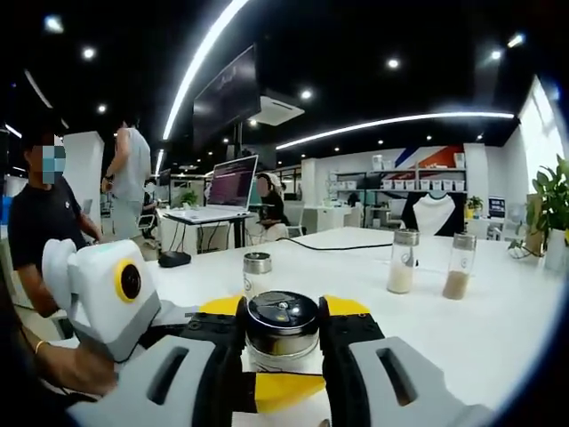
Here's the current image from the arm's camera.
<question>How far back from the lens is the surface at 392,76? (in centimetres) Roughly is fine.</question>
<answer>Maybe 202 cm.</answer>
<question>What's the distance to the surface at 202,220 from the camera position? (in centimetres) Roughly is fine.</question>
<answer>The surface at 202,220 sits about 59 cm away.</answer>
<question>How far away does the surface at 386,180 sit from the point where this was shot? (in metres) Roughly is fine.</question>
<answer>Roughly 4.68 m from the viewpoint.</answer>
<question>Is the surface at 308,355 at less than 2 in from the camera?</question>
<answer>No.</answer>
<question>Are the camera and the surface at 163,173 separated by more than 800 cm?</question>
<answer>No.</answer>
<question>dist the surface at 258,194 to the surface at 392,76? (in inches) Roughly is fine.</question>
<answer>Around 113 in, point to point.</answer>
